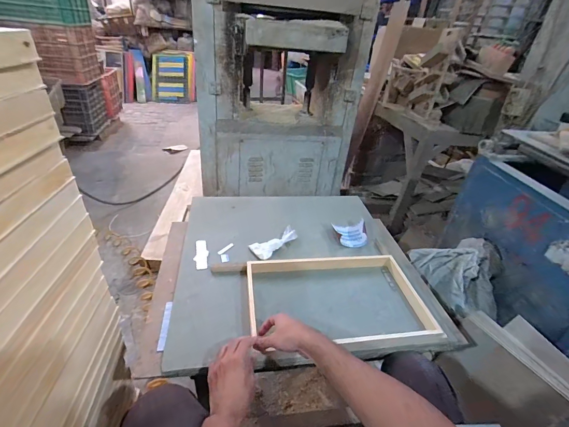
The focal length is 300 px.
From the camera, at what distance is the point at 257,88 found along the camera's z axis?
2.107 metres

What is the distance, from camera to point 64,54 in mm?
2000

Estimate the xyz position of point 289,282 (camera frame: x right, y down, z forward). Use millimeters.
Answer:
(13, 170, 746)

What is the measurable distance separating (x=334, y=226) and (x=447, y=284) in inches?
14.40

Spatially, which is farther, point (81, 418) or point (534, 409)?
point (534, 409)

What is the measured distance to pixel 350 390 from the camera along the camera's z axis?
40.2 centimetres

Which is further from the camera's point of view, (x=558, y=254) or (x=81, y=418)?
(x=558, y=254)

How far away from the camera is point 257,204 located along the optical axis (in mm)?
1054

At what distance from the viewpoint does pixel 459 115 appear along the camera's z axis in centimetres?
134.0

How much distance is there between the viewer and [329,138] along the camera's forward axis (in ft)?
5.297

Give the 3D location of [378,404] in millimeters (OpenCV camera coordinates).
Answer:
(116, 237, 375)

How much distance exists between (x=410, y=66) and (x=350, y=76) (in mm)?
387

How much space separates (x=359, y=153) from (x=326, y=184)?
42.5 cm

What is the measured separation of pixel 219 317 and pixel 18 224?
1.289 feet

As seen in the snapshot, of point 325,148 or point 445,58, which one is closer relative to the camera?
point 445,58

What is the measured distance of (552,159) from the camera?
815 mm

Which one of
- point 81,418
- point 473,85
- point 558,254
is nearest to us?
point 81,418

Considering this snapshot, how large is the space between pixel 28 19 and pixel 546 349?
3013mm

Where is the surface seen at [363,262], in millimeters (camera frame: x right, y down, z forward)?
(210, 132, 807)

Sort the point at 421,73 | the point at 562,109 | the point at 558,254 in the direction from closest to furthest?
1. the point at 558,254
2. the point at 562,109
3. the point at 421,73

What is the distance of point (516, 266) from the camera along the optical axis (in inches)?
32.14

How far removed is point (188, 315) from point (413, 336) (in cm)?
46.9

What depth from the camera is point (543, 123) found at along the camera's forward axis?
1.144 metres
